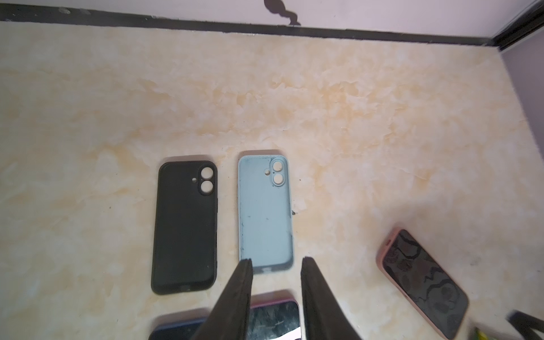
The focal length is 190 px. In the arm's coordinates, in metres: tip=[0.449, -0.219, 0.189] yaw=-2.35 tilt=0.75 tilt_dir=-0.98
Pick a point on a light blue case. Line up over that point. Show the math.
Light blue case: pixel (265, 224)
Where the gripper would land: (250, 237)
Error right in the picture ~ 0.022 m
Error up in the picture ~ 0.015 m
Picture right, in the arm's axes = (cos(yaw), sin(yaw)) = (cos(-2.35), sin(-2.35)) = (-0.703, -0.711)
Picture up, in the arm's axes = (-sin(yaw), cos(yaw)) = (0.711, -0.703)
Move = error right * picture right + error up * picture up = 0.022 * (-0.703, -0.711) + 0.015 * (0.711, -0.703) = (-0.005, -0.026) m
Target = tip + move = (0.449, -0.219) + (-0.005, -0.026) = (0.444, -0.245) m
Length of the move = sqrt((-0.005)**2 + (-0.026)**2) = 0.026 m
Already lined up (within 0.02 m)? 0.026 >= 0.02, so no
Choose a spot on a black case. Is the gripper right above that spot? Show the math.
Black case: pixel (184, 271)
Where the gripper would land: (250, 237)
Error right in the picture ~ -0.080 m
Error up in the picture ~ -0.036 m
Picture right, in the arm's axes = (cos(yaw), sin(yaw)) = (cos(-2.35), sin(-2.35)) = (-0.703, -0.711)
Picture up, in the arm's axes = (-sin(yaw), cos(yaw)) = (0.711, -0.703)
Move = error right * picture right + error up * picture up = -0.080 * (-0.703, -0.711) + (-0.036) * (0.711, -0.703) = (0.031, 0.082) m
Target = tip + move = (0.449, -0.219) + (0.031, 0.082) = (0.480, -0.137) m
Length of the move = sqrt(0.031**2 + 0.082**2) = 0.088 m
Lined up (within 0.02 m)? 0.088 >= 0.02, so no
